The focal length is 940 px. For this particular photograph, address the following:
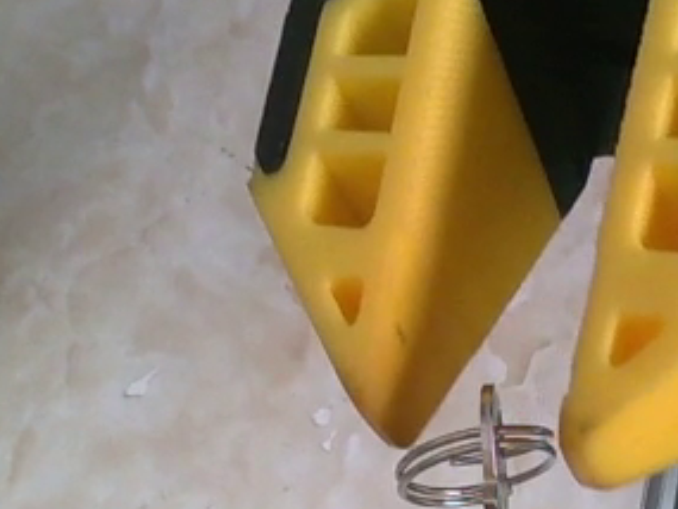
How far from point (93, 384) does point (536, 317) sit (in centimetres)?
19.4

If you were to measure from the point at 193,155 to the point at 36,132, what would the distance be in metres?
0.066

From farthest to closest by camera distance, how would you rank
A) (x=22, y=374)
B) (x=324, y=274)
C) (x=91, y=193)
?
1. (x=91, y=193)
2. (x=22, y=374)
3. (x=324, y=274)

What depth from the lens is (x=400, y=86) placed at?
0.397ft

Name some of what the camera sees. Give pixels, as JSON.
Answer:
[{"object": "wire ring", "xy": [443, 498]}]

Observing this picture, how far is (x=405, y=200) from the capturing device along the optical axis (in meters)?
0.116

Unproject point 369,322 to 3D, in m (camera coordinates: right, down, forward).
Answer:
(0.004, 0.008, 0.112)

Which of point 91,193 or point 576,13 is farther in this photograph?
point 91,193

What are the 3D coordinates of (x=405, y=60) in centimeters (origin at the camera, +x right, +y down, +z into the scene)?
(0.9, -2.5, 12.1)

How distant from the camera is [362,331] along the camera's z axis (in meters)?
0.112

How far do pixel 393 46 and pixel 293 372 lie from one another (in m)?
0.279

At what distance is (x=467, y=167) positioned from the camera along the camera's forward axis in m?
0.127

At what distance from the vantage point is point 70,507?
0.356 meters

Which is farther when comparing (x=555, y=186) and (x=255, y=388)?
(x=255, y=388)

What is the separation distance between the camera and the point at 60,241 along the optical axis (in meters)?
0.406

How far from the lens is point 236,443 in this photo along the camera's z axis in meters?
0.378

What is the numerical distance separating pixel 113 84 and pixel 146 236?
0.266 ft

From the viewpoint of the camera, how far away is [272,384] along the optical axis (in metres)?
0.393
